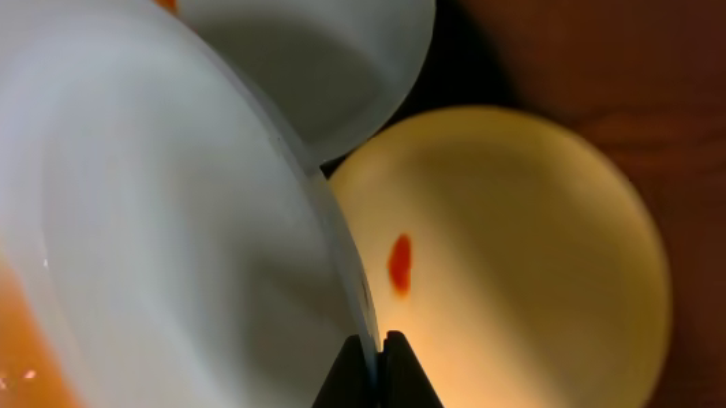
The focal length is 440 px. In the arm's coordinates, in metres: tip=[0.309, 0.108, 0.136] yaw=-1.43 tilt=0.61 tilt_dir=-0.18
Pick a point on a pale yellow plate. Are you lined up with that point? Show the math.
Pale yellow plate: at (517, 277)
Where the gripper would land if lowered vertically: (307, 315)
Gap right in the picture: about 0.117 m
Gap up in the picture: about 0.019 m
Picture right, in the arm's axes = (cos(yaw), sin(yaw)) = (cos(-1.43), sin(-1.43)) = (0.140, -0.990)
Picture up, in the arm's axes = (-sin(yaw), cos(yaw)) = (0.990, 0.140)
Move = gap right * picture right + gap up * picture up = 0.117 * (0.140, -0.990) + 0.019 * (0.990, 0.140) = (0.035, -0.113) m
Target = tip + move = (0.309, 0.108) + (0.035, -0.113) = (0.344, -0.005) m
Distance to move = sqrt(0.035^2 + (-0.113)^2) = 0.118 m
Lined up (within 0.02 m)? 0.118 >= 0.02, so no
